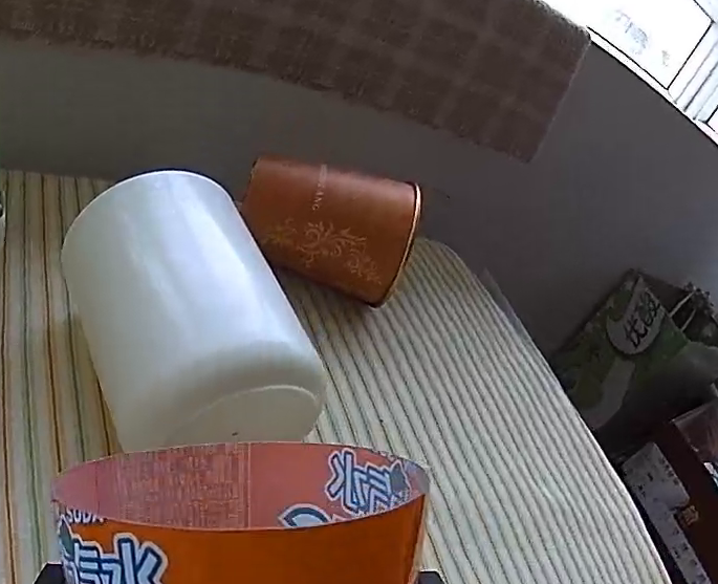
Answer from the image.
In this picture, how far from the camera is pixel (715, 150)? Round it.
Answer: 66 centimetres.
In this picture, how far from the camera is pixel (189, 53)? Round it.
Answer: 36 centimetres.
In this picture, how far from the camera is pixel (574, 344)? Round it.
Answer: 81 centimetres.
